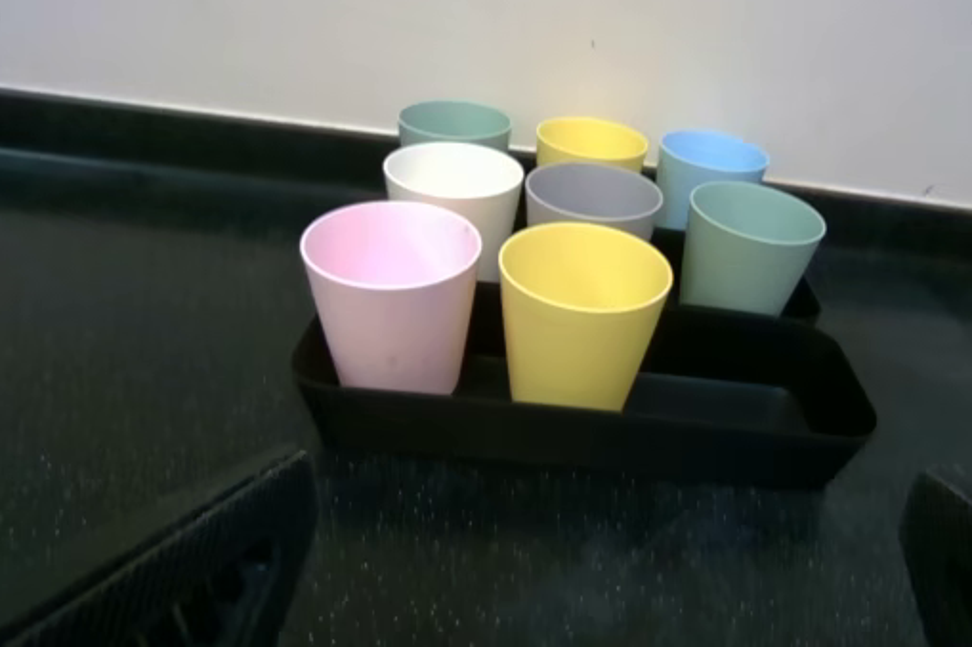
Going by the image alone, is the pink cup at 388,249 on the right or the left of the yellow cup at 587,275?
left
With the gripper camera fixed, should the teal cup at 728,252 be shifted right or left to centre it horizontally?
left
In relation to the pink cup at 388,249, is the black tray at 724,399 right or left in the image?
right
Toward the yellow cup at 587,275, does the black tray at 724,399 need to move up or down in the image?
up
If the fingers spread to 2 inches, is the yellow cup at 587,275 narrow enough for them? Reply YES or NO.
NO
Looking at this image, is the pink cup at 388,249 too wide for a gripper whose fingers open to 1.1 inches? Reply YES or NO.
YES
